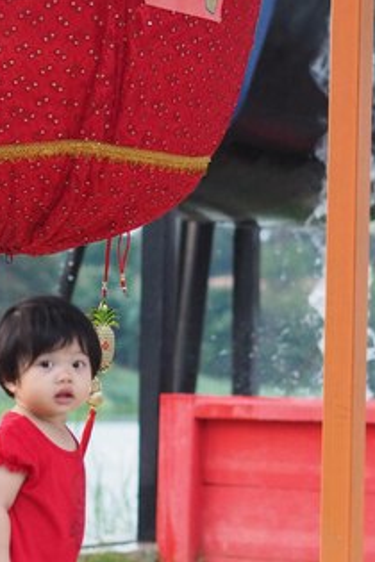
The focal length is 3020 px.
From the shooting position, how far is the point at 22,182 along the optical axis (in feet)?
16.6

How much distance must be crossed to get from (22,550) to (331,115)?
3384 millimetres

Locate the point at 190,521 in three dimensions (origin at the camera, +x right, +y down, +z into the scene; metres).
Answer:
(0.01, 0.90, 11.30)

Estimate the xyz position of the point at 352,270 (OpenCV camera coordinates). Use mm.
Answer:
(435, -28, 7958)

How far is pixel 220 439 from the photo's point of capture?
1128cm

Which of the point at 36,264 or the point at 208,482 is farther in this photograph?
the point at 36,264

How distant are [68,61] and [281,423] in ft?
20.0

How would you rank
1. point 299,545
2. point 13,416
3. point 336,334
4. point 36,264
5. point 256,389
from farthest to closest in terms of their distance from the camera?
point 36,264 → point 256,389 → point 299,545 → point 336,334 → point 13,416

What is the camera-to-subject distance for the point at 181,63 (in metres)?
5.18

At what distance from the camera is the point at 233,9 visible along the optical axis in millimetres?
5403

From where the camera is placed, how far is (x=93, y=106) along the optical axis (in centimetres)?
504

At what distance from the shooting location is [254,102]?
38.5 ft

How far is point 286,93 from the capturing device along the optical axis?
11.9 m

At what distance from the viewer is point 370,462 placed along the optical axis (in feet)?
35.0

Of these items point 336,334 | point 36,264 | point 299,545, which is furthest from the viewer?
point 36,264

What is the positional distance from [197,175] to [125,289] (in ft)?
0.83

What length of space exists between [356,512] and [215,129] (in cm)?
269

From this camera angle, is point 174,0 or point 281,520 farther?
point 281,520

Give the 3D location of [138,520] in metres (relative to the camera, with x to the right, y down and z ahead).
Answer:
(-0.19, 0.94, 11.91)

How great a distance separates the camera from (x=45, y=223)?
5.23 m

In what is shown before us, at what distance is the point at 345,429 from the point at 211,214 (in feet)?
15.9

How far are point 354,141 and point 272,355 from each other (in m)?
16.4
